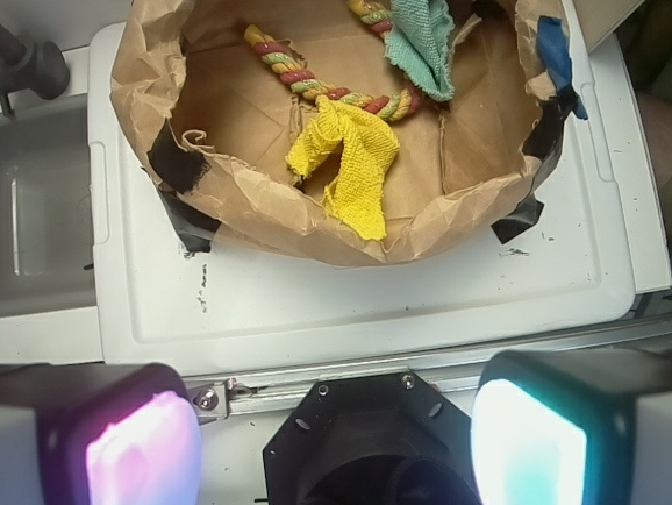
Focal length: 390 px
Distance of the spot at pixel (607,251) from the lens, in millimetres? Around 292 mm
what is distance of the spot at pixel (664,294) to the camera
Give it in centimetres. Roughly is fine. Around 31 cm
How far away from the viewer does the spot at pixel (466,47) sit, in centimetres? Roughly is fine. Around 29 cm
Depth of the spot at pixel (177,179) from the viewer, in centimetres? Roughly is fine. Around 18 cm
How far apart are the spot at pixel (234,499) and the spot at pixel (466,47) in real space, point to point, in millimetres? Around 390 mm
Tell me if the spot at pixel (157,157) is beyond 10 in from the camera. Nope
